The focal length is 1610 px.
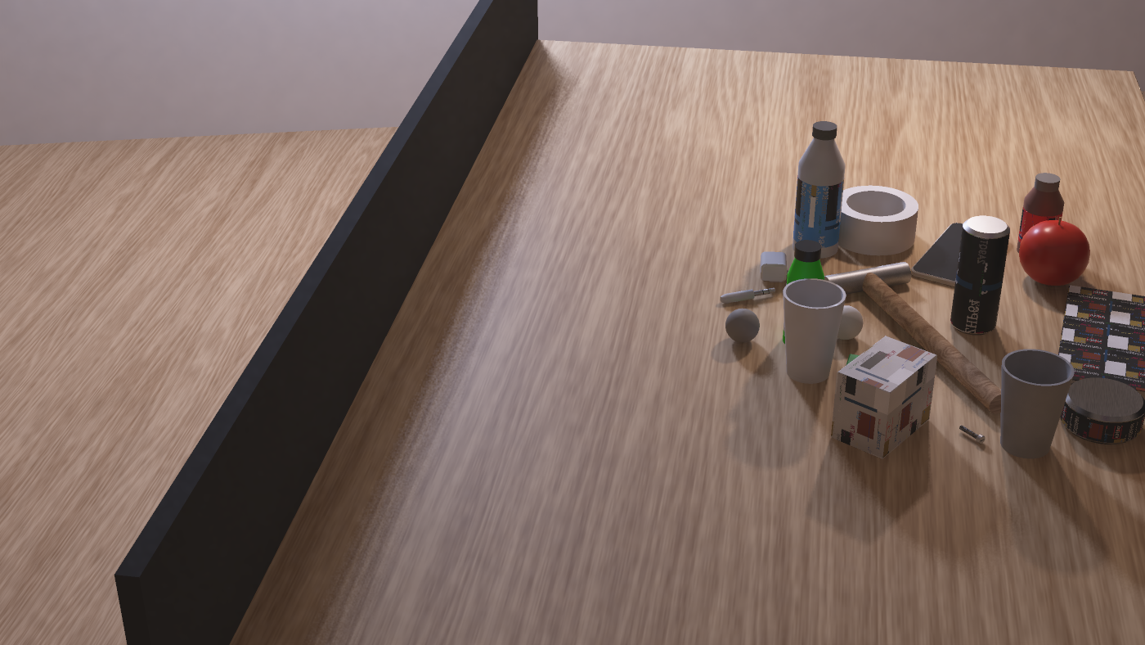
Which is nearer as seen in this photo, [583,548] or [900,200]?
[583,548]

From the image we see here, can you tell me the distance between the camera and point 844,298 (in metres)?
1.765

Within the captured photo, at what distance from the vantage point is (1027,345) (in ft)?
6.157

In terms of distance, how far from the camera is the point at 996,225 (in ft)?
6.057

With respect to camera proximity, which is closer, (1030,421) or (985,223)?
(1030,421)

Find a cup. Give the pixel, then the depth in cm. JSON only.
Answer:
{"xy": [811, 327], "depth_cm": 176.0}

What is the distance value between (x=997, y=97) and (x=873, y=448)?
3.415 ft

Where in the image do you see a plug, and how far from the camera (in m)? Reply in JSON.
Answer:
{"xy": [773, 267], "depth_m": 1.998}

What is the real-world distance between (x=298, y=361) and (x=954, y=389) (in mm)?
729

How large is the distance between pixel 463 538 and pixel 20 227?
2995mm

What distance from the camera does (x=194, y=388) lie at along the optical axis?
3.528 meters

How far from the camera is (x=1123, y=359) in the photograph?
181.3 centimetres

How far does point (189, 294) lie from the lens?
12.779 feet

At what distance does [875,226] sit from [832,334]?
325mm

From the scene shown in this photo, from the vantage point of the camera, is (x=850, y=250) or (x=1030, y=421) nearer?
(x=1030, y=421)

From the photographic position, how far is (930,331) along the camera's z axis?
6.081ft

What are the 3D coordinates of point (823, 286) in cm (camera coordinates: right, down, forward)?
(28.1, -4.0, 180.1)

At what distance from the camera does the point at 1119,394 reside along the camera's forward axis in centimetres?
172.0

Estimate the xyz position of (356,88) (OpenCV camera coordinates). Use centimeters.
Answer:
(-62.8, -68.1, 470.4)
